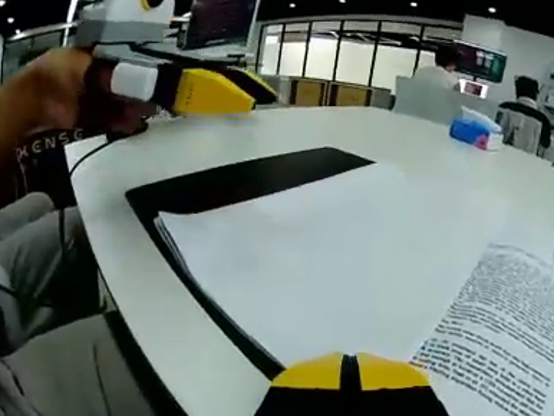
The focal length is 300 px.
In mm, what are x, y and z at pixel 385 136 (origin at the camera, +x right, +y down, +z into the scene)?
(231, -159, 617)

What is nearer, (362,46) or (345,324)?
(345,324)

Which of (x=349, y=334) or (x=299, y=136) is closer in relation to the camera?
(x=349, y=334)

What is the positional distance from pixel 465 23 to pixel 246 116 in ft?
17.196

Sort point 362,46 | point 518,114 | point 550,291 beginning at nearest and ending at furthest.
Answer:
point 550,291
point 518,114
point 362,46

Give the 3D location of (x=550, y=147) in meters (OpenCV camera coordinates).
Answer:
(2.269, -0.590, 1.752)

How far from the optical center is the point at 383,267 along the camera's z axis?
18.4 cm

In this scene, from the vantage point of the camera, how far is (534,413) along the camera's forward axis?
7.0 centimetres

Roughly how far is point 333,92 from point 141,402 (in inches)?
242.42

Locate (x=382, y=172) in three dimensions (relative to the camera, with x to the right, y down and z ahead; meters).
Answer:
(0.134, -0.047, 0.369)

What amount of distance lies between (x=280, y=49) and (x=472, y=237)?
6.552 m

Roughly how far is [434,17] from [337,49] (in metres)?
2.017

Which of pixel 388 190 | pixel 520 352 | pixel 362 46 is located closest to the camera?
pixel 520 352

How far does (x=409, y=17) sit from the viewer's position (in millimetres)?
4561

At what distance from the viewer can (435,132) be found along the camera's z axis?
798 millimetres

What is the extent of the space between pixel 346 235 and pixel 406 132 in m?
0.598

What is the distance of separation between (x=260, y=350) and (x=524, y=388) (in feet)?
0.422

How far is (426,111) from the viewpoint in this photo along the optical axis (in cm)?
115.2

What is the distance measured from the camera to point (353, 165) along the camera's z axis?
397 mm

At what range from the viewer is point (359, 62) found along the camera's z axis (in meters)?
5.323

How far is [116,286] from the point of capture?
0.169m

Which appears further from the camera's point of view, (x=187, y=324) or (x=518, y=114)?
(x=518, y=114)

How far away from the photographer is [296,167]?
1.239 ft
